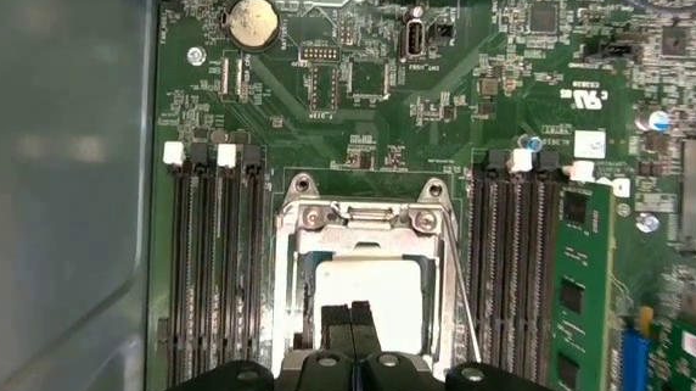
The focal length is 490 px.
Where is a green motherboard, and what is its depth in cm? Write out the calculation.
Location: (548, 102)
Edges: (154, 172), (682, 194)
Apparent size = sqrt((682 - 154)^2 + (194 - 172)^2) = 528 px
Physical size ≈ 22.5 cm
Depth = focal length * physical size / apparent size = 490 * 22.5 / 528 = 20.9 cm
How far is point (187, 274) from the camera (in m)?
0.20
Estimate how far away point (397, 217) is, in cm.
20.0
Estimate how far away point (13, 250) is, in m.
0.11
